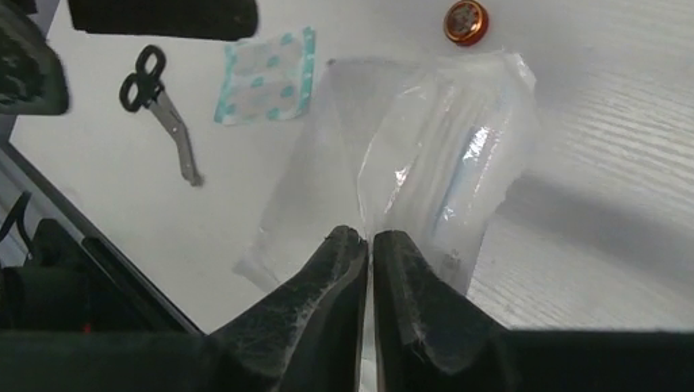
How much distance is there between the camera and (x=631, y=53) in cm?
27.6

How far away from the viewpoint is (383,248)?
128mm

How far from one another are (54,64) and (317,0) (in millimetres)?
308

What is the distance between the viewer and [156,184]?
0.488m

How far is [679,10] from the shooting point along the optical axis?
26.5 centimetres

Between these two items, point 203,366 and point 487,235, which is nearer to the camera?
point 203,366

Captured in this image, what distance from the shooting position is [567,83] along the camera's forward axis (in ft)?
0.964

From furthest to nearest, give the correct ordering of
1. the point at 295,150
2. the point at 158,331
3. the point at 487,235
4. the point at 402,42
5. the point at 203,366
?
the point at 158,331, the point at 295,150, the point at 402,42, the point at 487,235, the point at 203,366

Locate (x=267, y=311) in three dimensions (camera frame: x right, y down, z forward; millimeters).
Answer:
(-12, 18, 92)

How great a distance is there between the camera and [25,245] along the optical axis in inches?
22.72

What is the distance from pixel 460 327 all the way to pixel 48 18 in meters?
0.678

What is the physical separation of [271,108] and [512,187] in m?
0.189

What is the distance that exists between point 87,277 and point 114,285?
36mm

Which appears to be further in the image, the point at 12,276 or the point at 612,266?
the point at 12,276

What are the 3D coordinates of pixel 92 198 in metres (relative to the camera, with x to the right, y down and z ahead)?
(-0.230, 0.001, 0.541)

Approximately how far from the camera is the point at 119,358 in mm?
34

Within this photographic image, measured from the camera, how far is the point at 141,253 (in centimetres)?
49.0

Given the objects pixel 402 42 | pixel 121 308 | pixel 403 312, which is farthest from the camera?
pixel 121 308

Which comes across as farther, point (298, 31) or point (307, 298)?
point (298, 31)

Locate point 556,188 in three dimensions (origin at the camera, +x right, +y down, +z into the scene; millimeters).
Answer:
(107, -4, 292)

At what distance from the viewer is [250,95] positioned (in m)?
0.431

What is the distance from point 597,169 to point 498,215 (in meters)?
0.056

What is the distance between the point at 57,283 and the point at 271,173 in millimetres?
214
